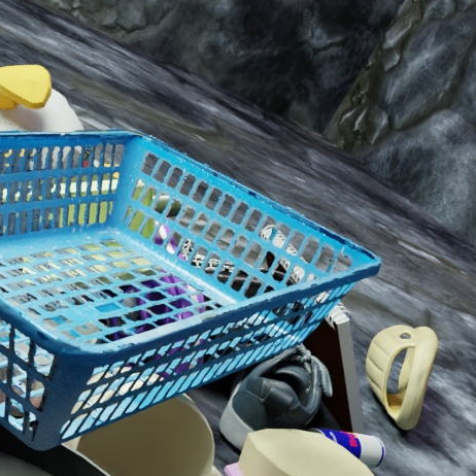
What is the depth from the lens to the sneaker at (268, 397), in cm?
92.1
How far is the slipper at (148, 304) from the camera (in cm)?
90.6
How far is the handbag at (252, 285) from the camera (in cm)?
95.9
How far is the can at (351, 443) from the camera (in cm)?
90.6
